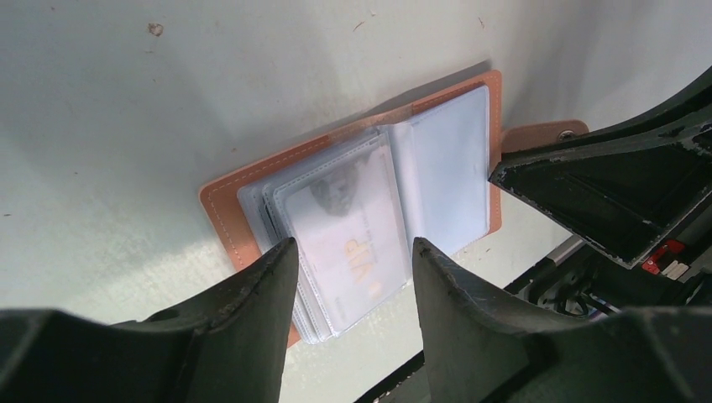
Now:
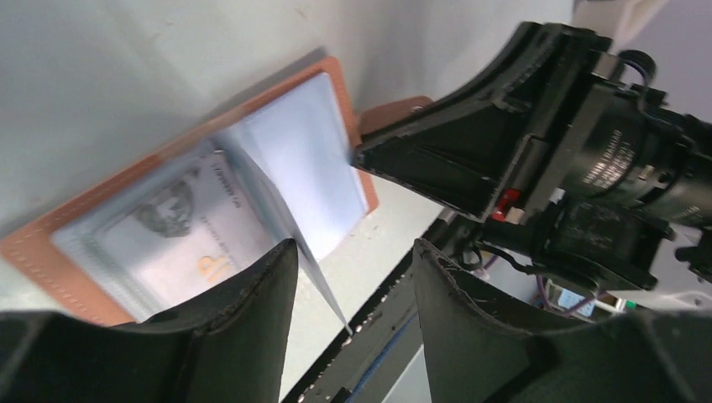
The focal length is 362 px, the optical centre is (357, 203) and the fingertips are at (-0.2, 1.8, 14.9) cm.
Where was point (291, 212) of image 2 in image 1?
[424, 215]
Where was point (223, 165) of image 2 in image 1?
[388, 158]
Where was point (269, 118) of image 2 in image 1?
[430, 122]
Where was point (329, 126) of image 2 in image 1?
[477, 138]
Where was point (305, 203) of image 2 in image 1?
[436, 210]
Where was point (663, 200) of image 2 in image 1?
out of view
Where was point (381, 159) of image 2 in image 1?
[524, 180]
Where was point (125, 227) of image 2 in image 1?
[300, 197]
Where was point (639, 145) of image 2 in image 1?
out of view
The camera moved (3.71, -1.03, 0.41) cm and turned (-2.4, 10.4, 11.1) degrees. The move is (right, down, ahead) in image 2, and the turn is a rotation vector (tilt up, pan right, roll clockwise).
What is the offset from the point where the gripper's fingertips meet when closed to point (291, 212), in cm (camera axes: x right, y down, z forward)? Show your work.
In image 1: (424, 215)
Lens distortion: small
Corrected for the turn = (424, 215) rotated by (2.4, -10.4, -11.1) degrees = (358, 193)
Parallax in x = 358 - 291 = 67 px
Pixels from centre = 358 - 357 = 1 px
Depth = (focal length · move right - pixels from centre · move ahead) / parallax = (362 · 3.71 - 1 · 0.41) / 67 = (1343.02 - 0.41) / 67 = 1342.61 / 67 = 20.0 cm
Right of the camera = (x - centre x) · depth / focal length = (291 - 357) · 20.0 / 362 = -3.6 cm
Down from the camera = (y - centre y) · depth / focal length = (212 - 203) · 20.0 / 362 = 0.5 cm
From the fingertips = (right, down, depth) - fingertips = (-3.6, 0.5, 20.0) - (-0.2, 1.8, 14.9) = (-3.4, -1.3, 5.1) cm
If I closed now, would that point be between the fingertips? no
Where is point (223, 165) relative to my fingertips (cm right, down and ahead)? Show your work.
In image 1: (388, 158)
Lens distortion: small
Corrected for the turn = (388, 158) rotated by (2.4, -10.4, -11.1) degrees = (312, 144)
Parallax in x = 312 - 223 = 89 px
Pixels from centre = 312 - 357 = -45 px
Depth = (focal length · move right - pixels from centre · move ahead) / parallax = (362 · 3.71 - (-45) · 0.41) / 89 = (1343.02 - (-18.45)) / 89 = 1361.47 / 89 = 15.3 cm
Right of the camera = (x - centre x) · depth / focal length = (223 - 357) · 15.3 / 362 = -5.7 cm
Down from the camera = (y - centre y) · depth / focal length = (165 - 203) · 15.3 / 362 = -1.6 cm
From the fingertips = (right, down, depth) - fingertips = (-5.7, -1.6, 15.3) - (-0.2, 1.8, 14.9) = (-5.5, -3.4, 0.4) cm
If I closed now, would that point be between the fingertips? no
